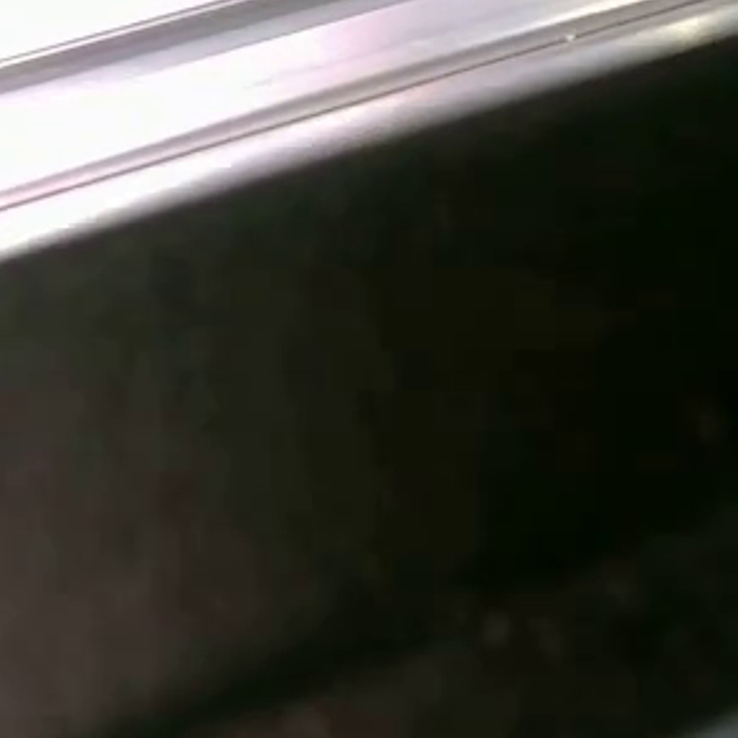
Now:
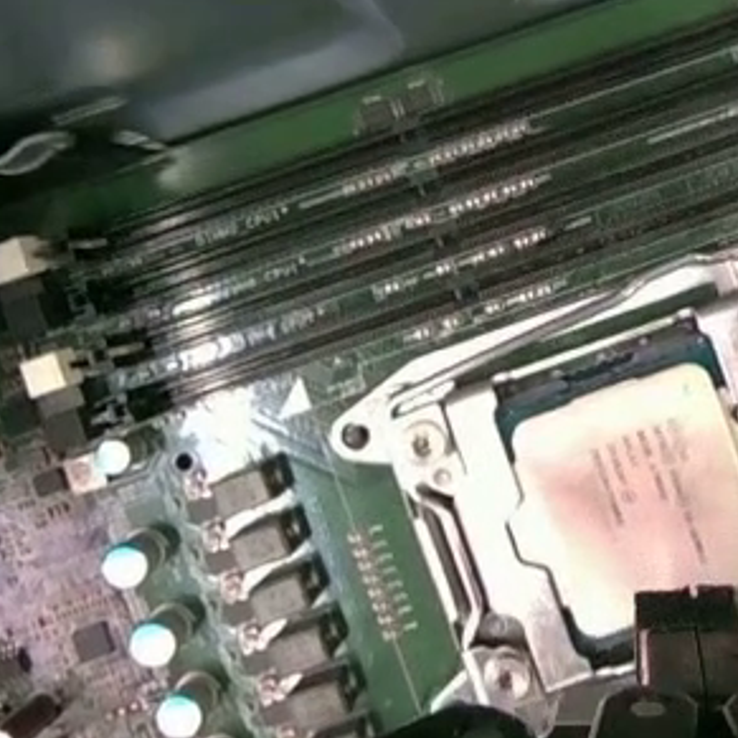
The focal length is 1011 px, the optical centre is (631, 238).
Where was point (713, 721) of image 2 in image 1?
on the gripper
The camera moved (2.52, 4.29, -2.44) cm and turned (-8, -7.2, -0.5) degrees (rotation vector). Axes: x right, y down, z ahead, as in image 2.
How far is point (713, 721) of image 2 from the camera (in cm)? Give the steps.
In image 1: it moves with the camera, so can't triangulate
Estimated depth ~ 11.2 cm
